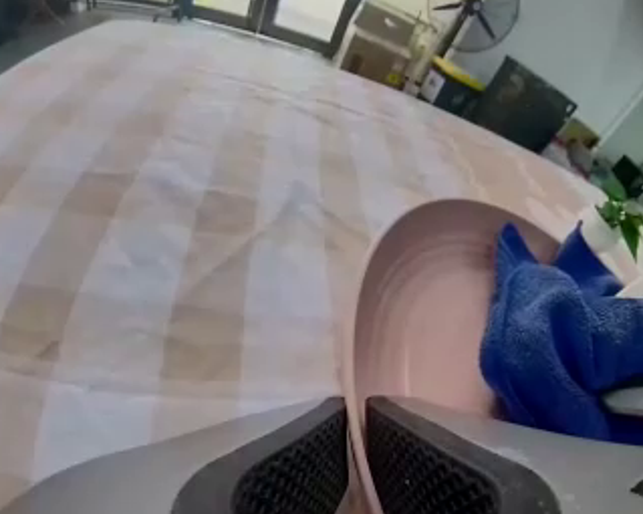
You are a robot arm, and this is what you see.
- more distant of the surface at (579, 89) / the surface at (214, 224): surface at (579, 89)
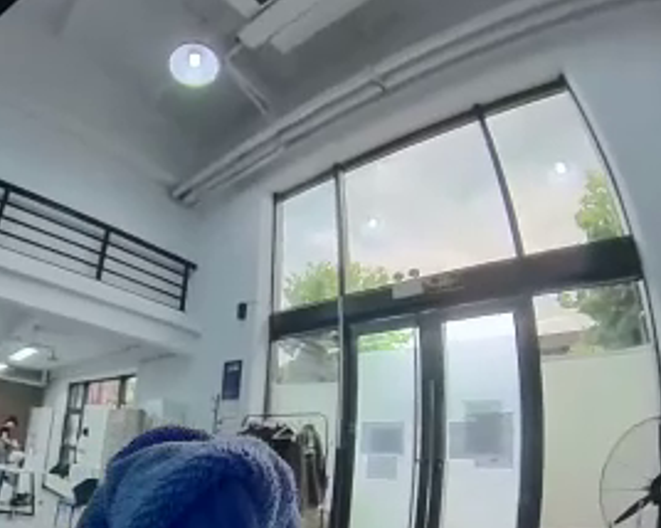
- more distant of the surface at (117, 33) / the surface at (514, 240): surface at (117, 33)
